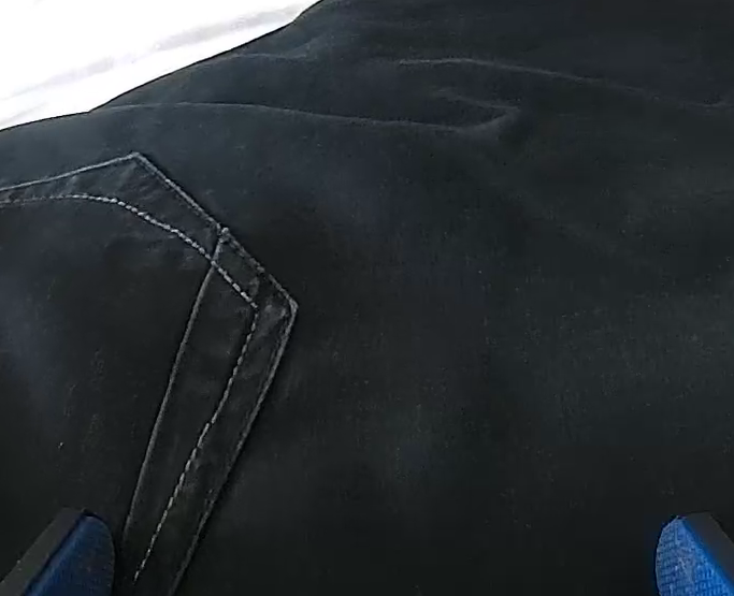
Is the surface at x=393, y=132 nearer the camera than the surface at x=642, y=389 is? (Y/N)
N
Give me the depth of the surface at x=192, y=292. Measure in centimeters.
13.9 centimeters
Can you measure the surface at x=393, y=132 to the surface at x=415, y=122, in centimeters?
0.9 centimeters
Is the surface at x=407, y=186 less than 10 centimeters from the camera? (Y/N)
N
